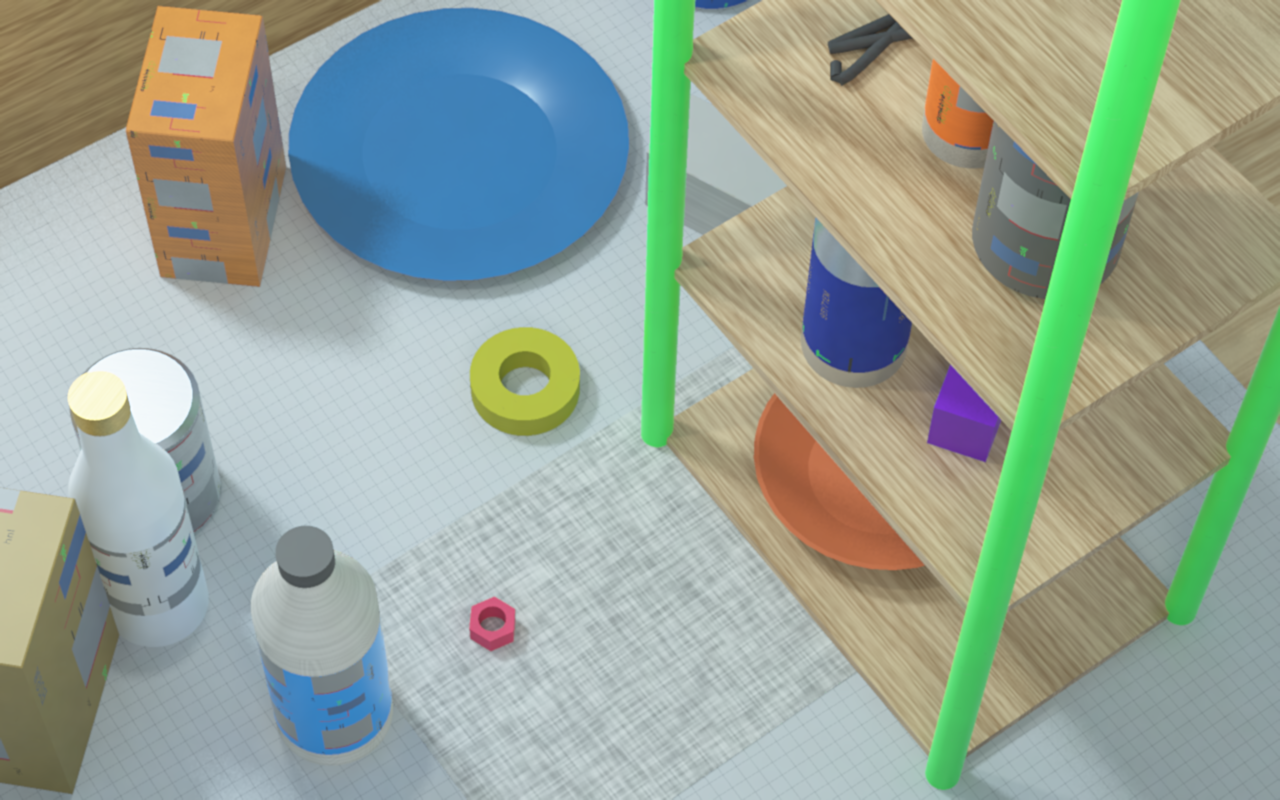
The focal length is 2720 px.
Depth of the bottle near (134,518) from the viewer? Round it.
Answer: roughly 1.5 meters
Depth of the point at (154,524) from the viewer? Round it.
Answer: roughly 1.5 meters
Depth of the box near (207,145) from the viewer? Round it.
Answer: roughly 1.6 meters
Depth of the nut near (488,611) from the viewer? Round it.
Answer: roughly 1.6 meters
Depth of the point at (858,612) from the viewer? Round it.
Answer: roughly 1.6 meters
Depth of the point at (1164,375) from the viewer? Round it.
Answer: roughly 1.5 meters
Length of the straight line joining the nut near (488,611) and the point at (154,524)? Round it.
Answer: roughly 0.2 meters
